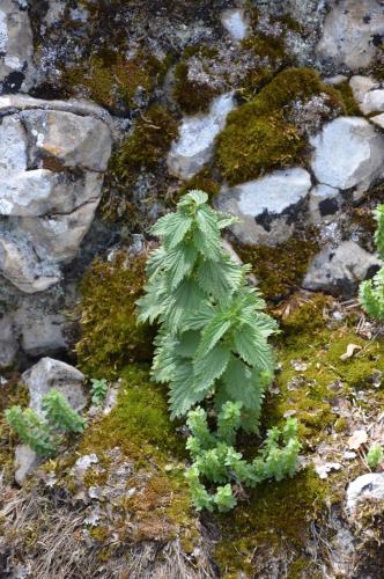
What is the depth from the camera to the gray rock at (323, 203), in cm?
483.6
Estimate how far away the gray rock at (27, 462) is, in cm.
451.0
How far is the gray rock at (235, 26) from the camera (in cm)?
498.0
